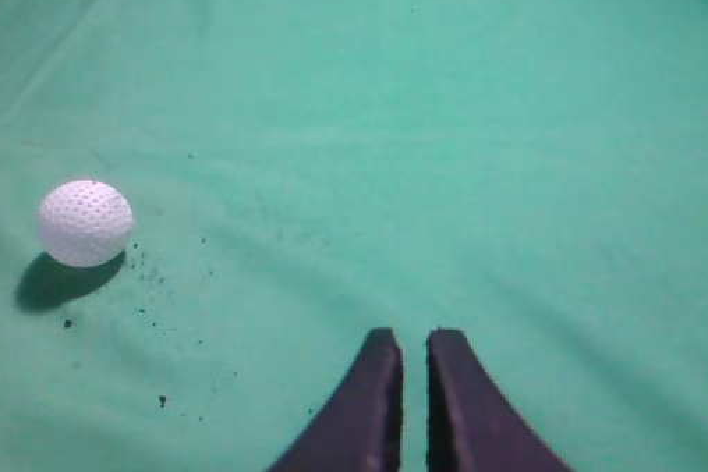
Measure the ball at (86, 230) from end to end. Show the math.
Physical size ≈ 3.9 cm
Edge pixels: (81, 180), (91, 267)
Size in pixels = √((91 - 81)² + (267 - 180)²) = 88 px
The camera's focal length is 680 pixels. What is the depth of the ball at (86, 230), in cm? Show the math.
Depth = focal length · physical size / size in pixels = 680 · 3.9 / 88 = 30.1 cm
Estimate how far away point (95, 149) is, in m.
0.387
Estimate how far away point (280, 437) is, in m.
0.242
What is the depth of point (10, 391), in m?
0.265
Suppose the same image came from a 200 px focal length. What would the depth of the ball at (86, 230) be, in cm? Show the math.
Depth = focal length · physical size / size in pixels = 200 · 3.9 / 88 = 8.9 cm
